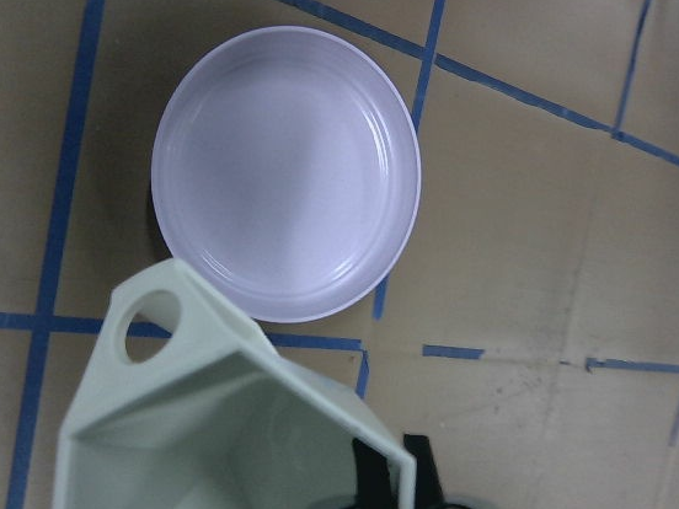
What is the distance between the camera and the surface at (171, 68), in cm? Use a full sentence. The depth of the surface at (171, 68) is 36.4 cm.
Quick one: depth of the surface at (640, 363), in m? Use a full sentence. The distance from the camera to the surface at (640, 363) is 0.657 m.
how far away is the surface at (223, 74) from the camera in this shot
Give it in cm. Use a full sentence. In this image, the depth of the surface at (223, 74) is roughly 36.9 cm.
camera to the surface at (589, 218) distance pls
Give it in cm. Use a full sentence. The z-distance from the camera to the surface at (589, 218) is 57.4 cm.
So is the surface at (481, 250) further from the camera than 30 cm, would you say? yes
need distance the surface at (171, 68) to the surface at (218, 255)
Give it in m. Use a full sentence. The actual distance between the surface at (171, 68) and the surface at (218, 255) is close to 0.123 m.
